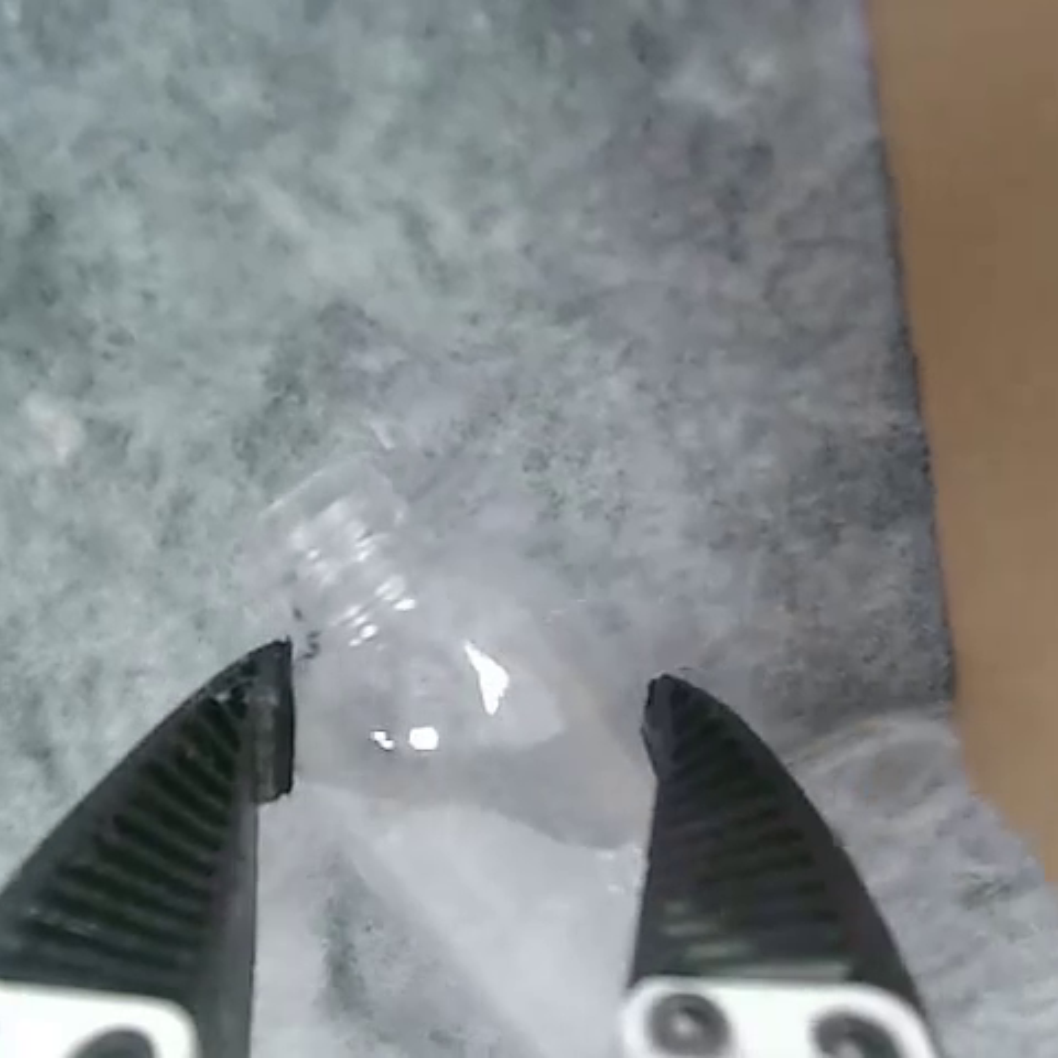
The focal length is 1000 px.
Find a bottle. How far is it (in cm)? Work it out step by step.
Position in the image: (468, 772)
Edges: (350, 862), (585, 639)
Apparent span = √((585 - 350)² + (862 - 639)²) = 324 px
Real span ≈ 5.0 cm
Distance from the camera = focal length × real span / apparent span = 1000 × 5.0 / 324 = 15.4 cm
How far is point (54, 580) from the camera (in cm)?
13.8
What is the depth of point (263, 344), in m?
0.127
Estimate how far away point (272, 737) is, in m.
0.118
